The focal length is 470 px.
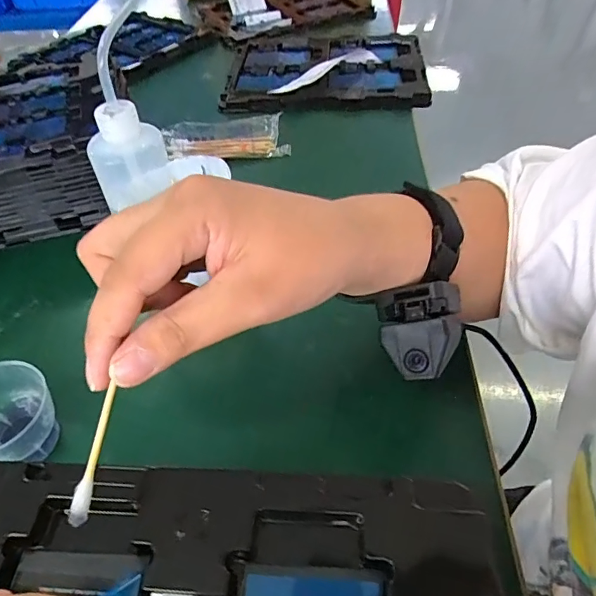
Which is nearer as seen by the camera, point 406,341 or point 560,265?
point 406,341

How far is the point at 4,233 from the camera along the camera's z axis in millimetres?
438

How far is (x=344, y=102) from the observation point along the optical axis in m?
0.613

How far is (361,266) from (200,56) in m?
0.672

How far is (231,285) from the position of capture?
0.172 metres

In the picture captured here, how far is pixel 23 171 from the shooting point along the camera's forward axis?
1.322 ft

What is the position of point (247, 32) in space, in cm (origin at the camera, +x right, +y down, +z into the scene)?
(-8.4, -43.0, 76.9)

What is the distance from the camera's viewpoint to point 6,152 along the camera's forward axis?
0.401 m

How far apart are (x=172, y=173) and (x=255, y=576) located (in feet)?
0.980

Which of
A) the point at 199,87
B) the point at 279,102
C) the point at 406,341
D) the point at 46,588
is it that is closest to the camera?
the point at 46,588

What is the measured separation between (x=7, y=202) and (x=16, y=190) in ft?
0.058

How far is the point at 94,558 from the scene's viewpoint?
0.171 m

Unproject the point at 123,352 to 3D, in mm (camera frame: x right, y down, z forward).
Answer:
(-66, 20, 170)

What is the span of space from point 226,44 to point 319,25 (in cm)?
15.3

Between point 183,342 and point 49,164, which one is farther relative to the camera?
point 49,164

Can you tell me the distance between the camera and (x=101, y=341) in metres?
0.168

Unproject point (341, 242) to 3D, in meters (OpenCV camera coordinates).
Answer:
(0.018, -0.023, 0.200)

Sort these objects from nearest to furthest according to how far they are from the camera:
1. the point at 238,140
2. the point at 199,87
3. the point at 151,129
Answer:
the point at 151,129
the point at 238,140
the point at 199,87

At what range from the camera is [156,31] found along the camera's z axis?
77.1 cm

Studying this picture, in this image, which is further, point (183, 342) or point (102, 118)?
point (102, 118)

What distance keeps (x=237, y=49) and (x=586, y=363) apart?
26.61 inches

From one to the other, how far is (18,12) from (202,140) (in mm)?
2056

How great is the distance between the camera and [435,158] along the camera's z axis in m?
1.200
